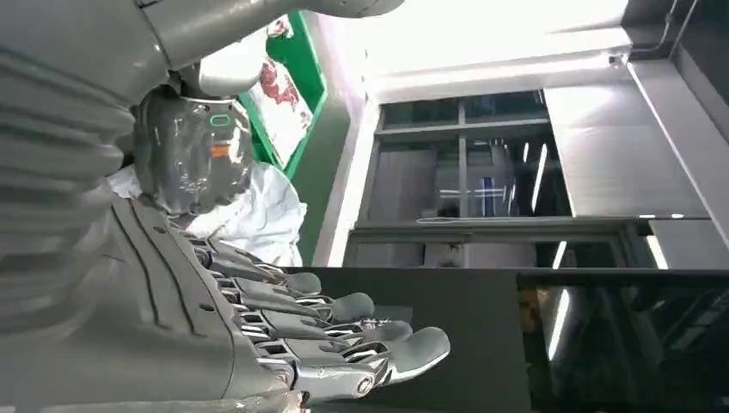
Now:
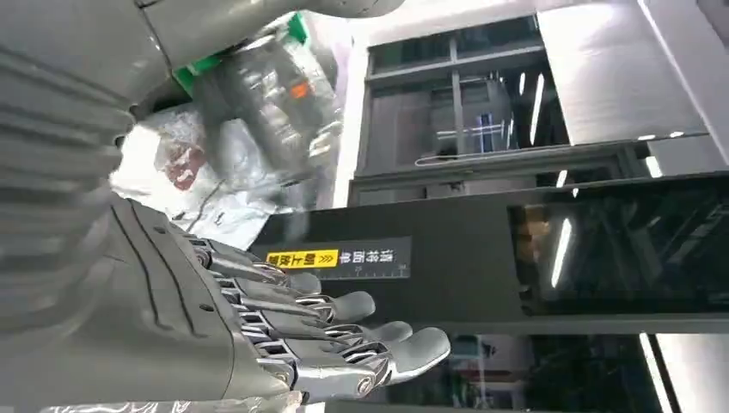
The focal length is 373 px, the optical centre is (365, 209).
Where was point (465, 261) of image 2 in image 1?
[471, 339]
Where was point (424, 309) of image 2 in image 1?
[422, 390]
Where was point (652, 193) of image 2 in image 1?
[676, 285]
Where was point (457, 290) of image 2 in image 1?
[460, 372]
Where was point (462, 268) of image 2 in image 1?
[466, 347]
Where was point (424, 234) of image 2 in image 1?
[427, 304]
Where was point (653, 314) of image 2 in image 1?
out of view
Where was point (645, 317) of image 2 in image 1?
out of view
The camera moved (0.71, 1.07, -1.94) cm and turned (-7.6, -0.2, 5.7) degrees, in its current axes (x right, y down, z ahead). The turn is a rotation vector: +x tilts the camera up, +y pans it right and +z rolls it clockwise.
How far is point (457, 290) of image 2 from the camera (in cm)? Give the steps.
Match in image 1: (460, 372)
Lens distortion: small
With the camera's turn undone = (460, 372) rotated by (7.6, 0.2, -5.7) degrees = (470, 307)
Disparity in y = 307 - 290 = 17 px
Pixels from centre = 307 - 209 = 98 px
Depth = (focal length * move down - pixels from centre * move ahead) / disparity = (373 * 1.07 - 98 * (-1.94)) / 17 = (399.11 - (-190.12)) / 17 = 589.23 / 17 = 34.7 cm
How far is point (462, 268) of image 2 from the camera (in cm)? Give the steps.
Match in image 1: (466, 347)
Lens distortion: small
With the camera's turn undone = (466, 347) rotated by (7.6, 0.2, -5.7) degrees = (474, 283)
Disparity in y = 283 - 268 = 15 px
Pixels from centre = 283 - 209 = 74 px
Depth = (focal length * move down - pixels from centre * move ahead) / disparity = (373 * 1.07 - 74 * (-1.94)) / 15 = (399.11 - (-143.56)) / 15 = 542.67 / 15 = 36.2 cm
